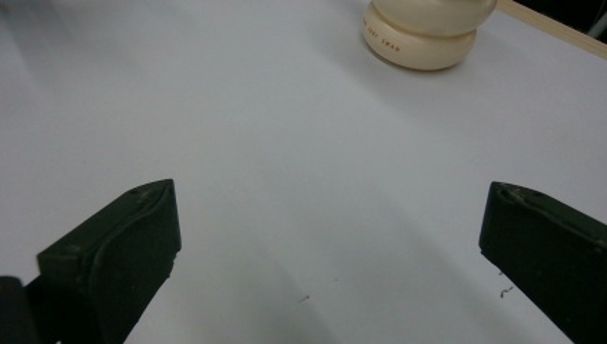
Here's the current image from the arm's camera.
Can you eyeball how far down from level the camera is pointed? 54°.
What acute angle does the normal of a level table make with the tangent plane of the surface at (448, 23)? 2°.
